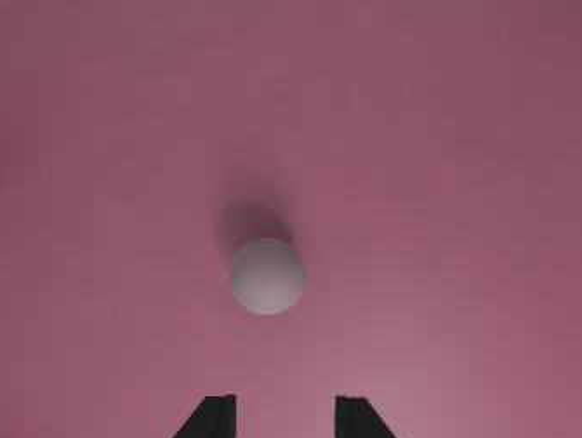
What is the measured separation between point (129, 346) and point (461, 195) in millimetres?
176

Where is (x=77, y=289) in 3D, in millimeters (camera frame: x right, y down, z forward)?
(-104, 34, 227)

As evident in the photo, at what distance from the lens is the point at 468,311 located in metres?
0.228

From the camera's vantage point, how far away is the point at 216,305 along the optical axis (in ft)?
0.748

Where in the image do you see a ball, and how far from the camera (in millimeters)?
[266,275], 191 millimeters

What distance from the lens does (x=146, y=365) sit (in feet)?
0.762

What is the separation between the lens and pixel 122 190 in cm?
22.0

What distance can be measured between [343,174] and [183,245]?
0.082 m

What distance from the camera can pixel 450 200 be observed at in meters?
0.221

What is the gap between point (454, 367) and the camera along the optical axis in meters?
0.232

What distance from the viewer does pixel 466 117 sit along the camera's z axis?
0.216 m

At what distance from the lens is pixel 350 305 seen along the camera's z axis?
228 mm

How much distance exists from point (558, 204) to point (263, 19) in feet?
0.518

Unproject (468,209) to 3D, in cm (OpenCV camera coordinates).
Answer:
(8.3, -0.4, 22.2)
